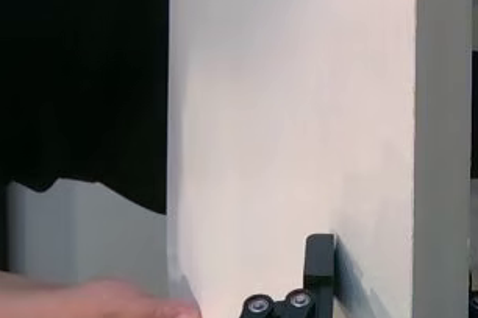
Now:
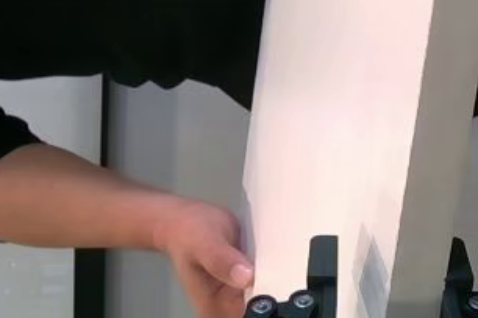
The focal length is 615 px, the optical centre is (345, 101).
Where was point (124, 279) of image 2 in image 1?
[28, 254]
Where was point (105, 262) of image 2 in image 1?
[8, 239]
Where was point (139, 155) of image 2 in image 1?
hidden
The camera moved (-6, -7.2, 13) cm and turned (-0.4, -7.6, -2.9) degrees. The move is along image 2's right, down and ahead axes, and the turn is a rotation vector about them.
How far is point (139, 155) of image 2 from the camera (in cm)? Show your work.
In image 1: hidden, so can't triangulate
Depth by eye ≈ 114.4 cm
